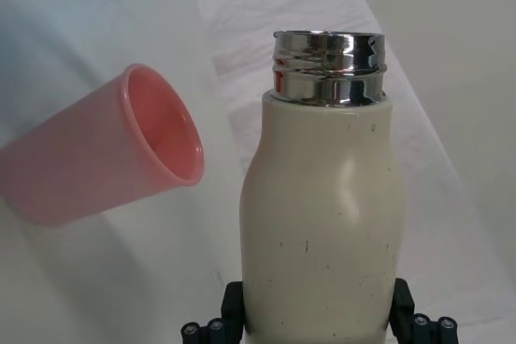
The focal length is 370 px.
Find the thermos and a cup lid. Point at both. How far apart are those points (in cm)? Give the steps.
Thermos: at (320, 228), depth: about 12.7 cm
Cup lid: at (104, 161), depth: about 16.4 cm
Offset across the image: about 9.8 cm
Depth offset = 16.4 - 12.7 = 3.7 cm
Straight-line distance = sqrt(offset across the image^2 + depth offset^2) = sqrt(9.8^2 + 3.7^2) = 10.5 cm
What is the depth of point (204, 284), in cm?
33.2
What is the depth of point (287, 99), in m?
0.126
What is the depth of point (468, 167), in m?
0.726
